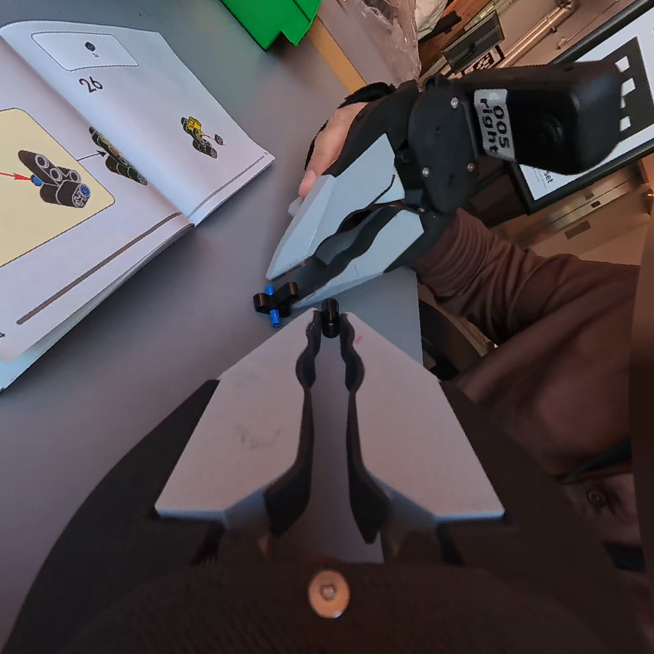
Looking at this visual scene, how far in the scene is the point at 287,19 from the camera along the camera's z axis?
0.347 meters

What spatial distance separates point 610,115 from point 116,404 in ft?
0.774

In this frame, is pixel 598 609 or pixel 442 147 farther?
pixel 442 147

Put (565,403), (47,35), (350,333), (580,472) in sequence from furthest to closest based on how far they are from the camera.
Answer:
(565,403), (580,472), (47,35), (350,333)

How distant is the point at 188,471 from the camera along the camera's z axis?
0.230 feet

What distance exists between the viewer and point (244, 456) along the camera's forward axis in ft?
0.239

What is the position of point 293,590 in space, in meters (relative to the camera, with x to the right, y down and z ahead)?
(-0.005, 0.038, 0.048)

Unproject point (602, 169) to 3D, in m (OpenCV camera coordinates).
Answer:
(0.556, -0.315, 0.728)

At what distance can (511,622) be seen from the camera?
44 millimetres

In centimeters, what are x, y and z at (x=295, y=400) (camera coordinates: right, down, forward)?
(-0.8, 1.9, 8.8)

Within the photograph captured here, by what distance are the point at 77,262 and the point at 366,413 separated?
0.337ft

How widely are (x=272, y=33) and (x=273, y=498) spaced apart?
0.428 m

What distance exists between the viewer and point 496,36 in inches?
84.53

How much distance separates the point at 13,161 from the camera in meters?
0.112

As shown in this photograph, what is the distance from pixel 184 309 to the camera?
6.30 inches

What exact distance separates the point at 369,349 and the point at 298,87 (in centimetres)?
39.4

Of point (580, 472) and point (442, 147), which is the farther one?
point (580, 472)

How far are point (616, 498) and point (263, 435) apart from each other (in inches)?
11.85

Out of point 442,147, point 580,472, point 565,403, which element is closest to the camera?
point 442,147

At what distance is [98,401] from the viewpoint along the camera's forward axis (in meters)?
0.118

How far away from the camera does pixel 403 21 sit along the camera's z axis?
75.2cm

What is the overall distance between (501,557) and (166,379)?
0.125m

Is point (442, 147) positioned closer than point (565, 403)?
Yes
